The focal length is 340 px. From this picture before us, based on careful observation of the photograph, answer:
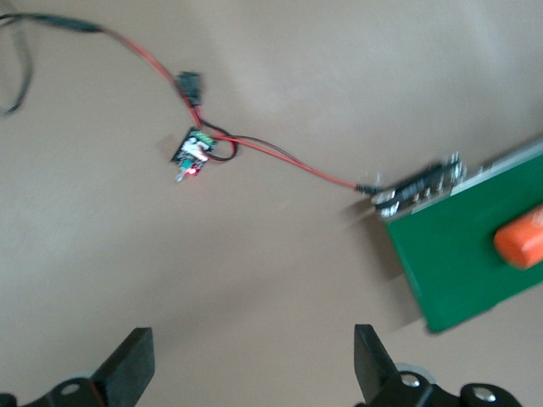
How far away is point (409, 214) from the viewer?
37.0 cm

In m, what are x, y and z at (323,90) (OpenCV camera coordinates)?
(0.063, -0.138, 0.414)

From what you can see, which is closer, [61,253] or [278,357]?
[61,253]

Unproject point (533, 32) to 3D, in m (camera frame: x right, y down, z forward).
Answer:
(0.327, -0.213, 0.418)

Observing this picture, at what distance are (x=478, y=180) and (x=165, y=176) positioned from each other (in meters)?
0.361

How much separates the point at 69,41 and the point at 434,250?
477 mm

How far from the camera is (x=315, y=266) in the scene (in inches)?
17.48

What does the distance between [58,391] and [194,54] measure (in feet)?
1.240

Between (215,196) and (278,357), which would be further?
(278,357)

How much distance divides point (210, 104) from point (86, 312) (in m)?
0.306

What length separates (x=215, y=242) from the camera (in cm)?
43.2

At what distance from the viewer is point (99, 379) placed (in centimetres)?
11.4

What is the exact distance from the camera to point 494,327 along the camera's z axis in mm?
472

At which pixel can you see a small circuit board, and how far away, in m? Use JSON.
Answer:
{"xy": [194, 152], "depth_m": 0.407}

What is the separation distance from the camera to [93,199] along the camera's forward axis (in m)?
0.416

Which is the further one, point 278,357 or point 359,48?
point 278,357

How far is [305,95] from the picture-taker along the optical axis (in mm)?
413

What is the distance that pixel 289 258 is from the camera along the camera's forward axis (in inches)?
17.34
